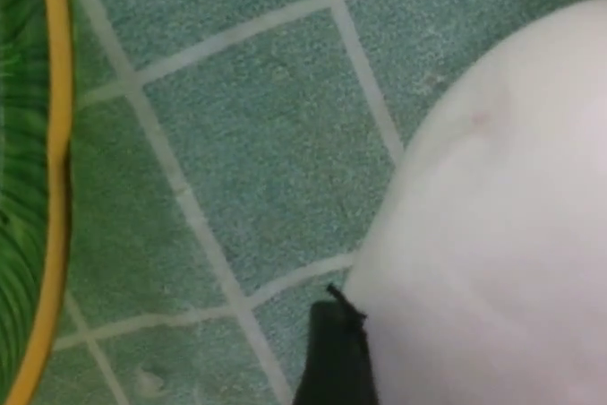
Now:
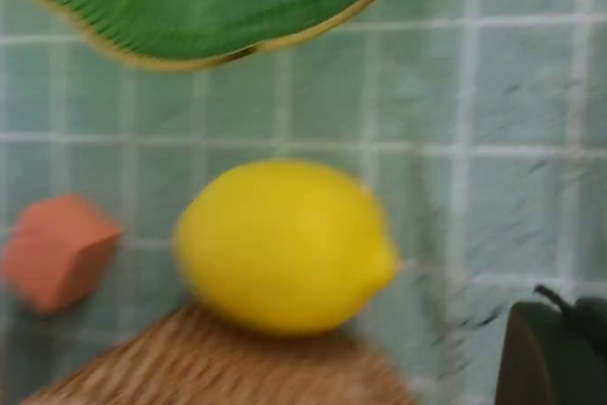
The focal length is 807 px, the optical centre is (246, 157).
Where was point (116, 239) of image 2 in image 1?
out of view
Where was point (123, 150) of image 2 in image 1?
out of view
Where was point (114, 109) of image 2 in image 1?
out of view
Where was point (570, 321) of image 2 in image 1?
on the gripper
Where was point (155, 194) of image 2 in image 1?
out of view
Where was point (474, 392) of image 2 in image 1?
out of view
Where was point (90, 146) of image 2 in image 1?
out of view
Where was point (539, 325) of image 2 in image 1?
on the gripper
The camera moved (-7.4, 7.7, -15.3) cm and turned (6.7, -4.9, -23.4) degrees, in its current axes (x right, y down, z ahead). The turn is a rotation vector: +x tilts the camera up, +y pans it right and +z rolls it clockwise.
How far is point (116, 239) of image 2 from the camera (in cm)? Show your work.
Match in image 1: out of view, so can't triangulate
Estimated depth ≈ 35.6 cm
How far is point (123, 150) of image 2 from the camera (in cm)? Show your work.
Match in image 1: out of view, so can't triangulate
Estimated depth ≈ 35.2 cm
